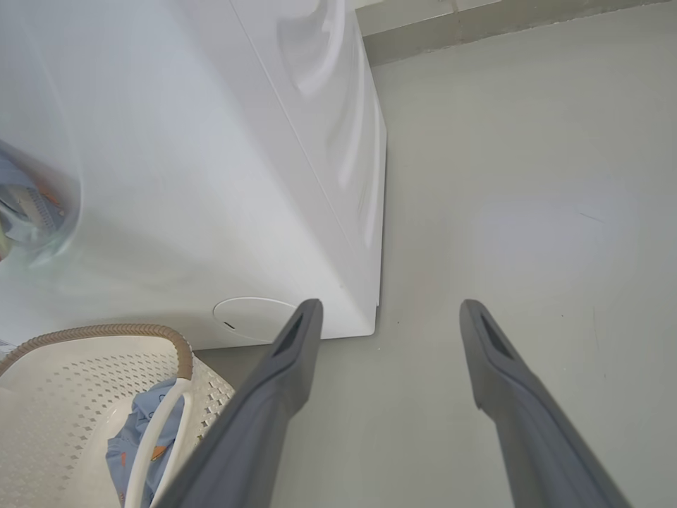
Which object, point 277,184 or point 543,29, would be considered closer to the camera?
point 277,184

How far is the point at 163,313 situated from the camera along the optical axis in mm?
376

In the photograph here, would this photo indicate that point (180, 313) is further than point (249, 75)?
Yes

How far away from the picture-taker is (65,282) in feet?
1.13

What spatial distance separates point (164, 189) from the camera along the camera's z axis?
230 millimetres

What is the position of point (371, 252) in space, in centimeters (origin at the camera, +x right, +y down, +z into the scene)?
(3.9, -0.1, 40.2)

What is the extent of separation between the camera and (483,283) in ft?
1.28

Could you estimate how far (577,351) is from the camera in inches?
12.27

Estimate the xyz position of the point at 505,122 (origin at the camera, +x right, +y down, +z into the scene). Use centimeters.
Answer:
(27.4, -21.7, 54.4)

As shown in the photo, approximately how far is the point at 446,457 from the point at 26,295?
437mm

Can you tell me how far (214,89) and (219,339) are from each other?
31.8 centimetres

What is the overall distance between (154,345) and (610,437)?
0.42m

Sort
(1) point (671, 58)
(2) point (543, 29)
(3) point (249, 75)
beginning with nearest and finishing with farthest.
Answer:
(3) point (249, 75) < (1) point (671, 58) < (2) point (543, 29)

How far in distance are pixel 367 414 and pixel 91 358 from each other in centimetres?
31.4

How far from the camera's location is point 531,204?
431 millimetres

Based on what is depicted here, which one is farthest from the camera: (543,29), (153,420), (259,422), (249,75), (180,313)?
(543,29)

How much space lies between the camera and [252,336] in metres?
0.41

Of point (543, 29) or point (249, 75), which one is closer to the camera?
point (249, 75)

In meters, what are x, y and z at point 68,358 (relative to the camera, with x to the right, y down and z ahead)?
(-0.303, 0.118, 0.419)

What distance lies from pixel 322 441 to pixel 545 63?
722 mm

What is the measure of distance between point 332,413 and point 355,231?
0.19m

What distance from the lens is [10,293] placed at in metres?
0.37

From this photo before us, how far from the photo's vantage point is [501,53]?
0.67 m
